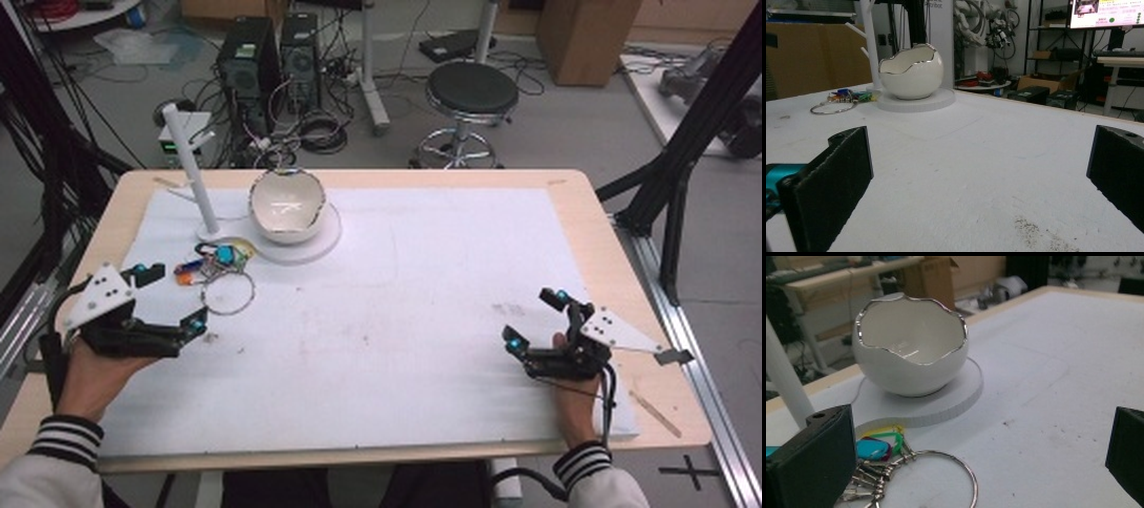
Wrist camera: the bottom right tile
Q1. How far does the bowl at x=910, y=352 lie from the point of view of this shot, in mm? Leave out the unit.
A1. 352

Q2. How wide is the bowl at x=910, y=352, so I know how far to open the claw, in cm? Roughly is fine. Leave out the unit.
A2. 13

